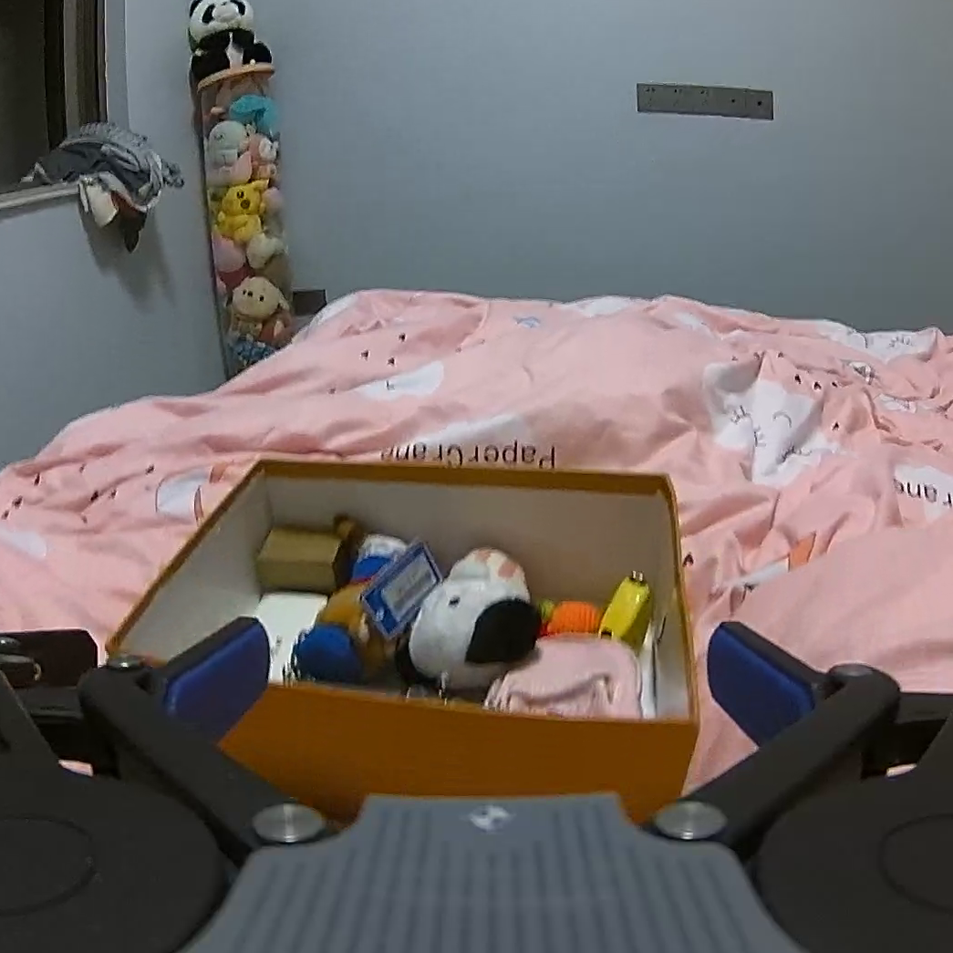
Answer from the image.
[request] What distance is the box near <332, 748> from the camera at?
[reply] Around 30.4 centimeters.
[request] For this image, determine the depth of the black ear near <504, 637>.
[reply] Around 38.4 centimeters.
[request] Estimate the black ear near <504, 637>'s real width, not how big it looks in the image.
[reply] Around 3.8 centimeters.
